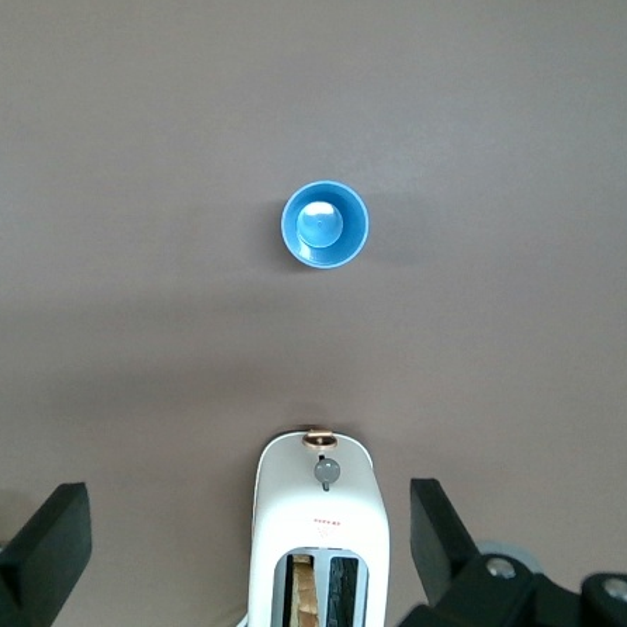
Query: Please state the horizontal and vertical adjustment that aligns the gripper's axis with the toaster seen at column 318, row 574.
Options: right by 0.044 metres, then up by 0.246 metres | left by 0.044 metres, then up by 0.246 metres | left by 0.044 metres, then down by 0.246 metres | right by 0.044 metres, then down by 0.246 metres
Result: right by 0.044 metres, then down by 0.246 metres
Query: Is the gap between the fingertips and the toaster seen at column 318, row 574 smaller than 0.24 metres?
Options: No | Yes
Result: No
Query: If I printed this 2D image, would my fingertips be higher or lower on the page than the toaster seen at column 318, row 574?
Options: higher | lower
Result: higher
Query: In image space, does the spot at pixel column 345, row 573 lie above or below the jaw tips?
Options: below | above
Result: below
